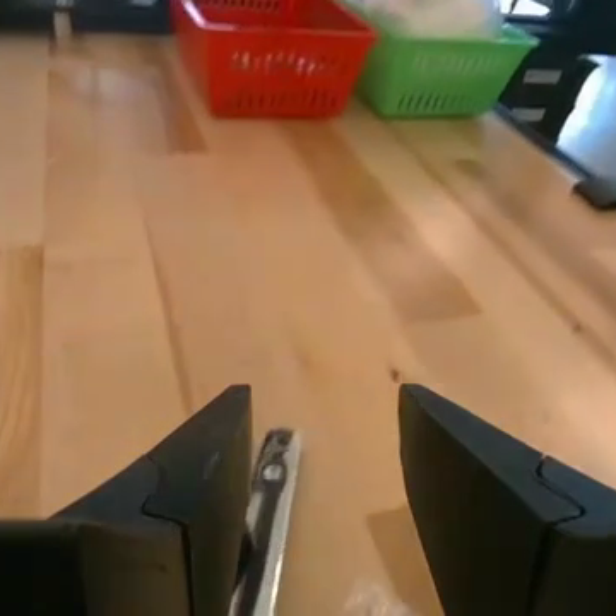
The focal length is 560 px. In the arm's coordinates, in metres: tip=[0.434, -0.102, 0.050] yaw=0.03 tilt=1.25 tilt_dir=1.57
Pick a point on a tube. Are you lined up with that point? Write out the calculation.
Tube: at (269, 497)
Going straight down, the gripper lands at: (297, 562)
Gap right in the picture ≈ -0.009 m
Gap up in the picture ≈ 0.014 m
Picture right, in the arm's axes = (cos(yaw), sin(yaw)) = (cos(0.03), sin(0.03)) = (1.000, 0.030)
Picture up, in the arm's axes = (-sin(yaw), cos(yaw)) = (-0.030, 1.000)
Move = gap right × picture right + gap up × picture up = -0.009 × (1.000, 0.030) + 0.014 × (-0.030, 1.000) = (-0.009, 0.014) m
Target = tip + move = (0.434, -0.102) + (-0.009, 0.014) = (0.425, -0.088) m
Length of the move = √((-0.009)² + 0.014²) = 0.017 m
Lined up (within 0.02 m)? 0.017 < 0.02, so yes
